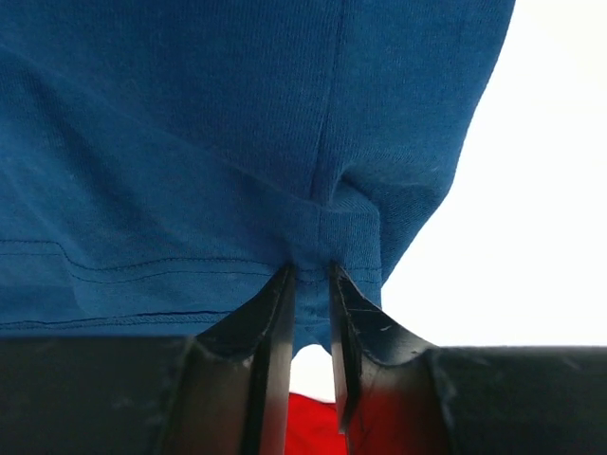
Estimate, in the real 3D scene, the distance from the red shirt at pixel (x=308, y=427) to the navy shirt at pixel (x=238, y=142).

~19 cm.

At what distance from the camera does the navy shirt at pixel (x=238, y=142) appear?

~11 cm.

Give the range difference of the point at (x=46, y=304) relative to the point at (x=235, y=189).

~4 cm.

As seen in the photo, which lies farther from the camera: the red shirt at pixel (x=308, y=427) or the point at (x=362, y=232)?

The red shirt at pixel (x=308, y=427).

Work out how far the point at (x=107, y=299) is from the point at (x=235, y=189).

~8 cm.

